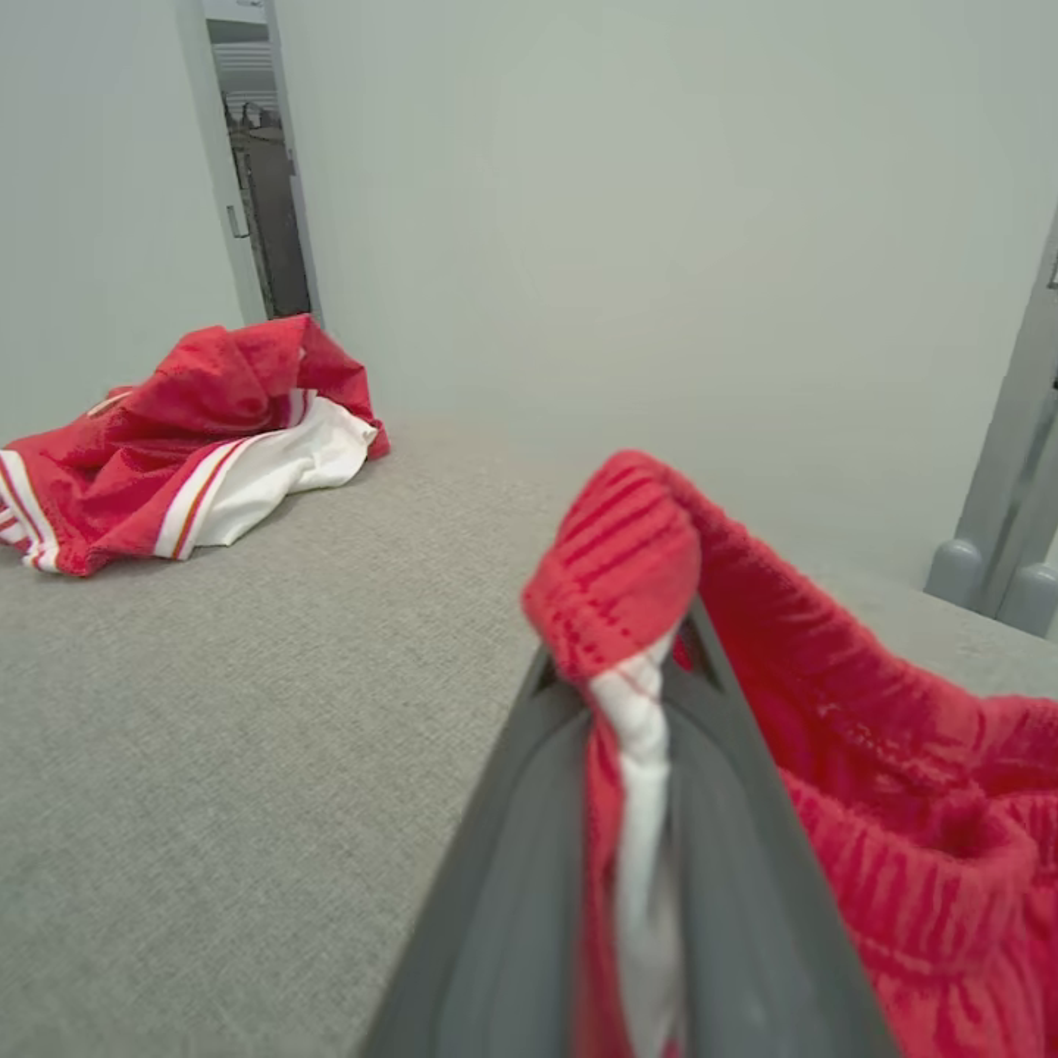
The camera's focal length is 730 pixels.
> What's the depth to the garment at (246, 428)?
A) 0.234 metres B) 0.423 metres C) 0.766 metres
B
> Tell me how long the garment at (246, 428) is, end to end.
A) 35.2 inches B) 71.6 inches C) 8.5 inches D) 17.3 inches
C
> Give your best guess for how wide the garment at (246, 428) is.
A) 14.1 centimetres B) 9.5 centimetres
B
